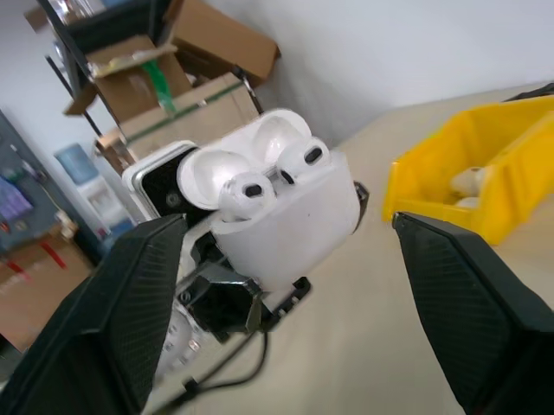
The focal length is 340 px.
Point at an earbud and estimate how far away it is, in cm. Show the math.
Location: (300, 160)
Edge pixels: (280, 177), (323, 143)
Size in the image = sqrt((323 - 280)^2 + (177 - 143)^2) = 55 px
Real size ≈ 2.0 cm
Depth = focal length * real size / size in the image = 340 * 2.0 / 55 = 12.4 cm
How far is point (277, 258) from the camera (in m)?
0.127
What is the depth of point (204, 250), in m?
0.180
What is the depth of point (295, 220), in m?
0.121
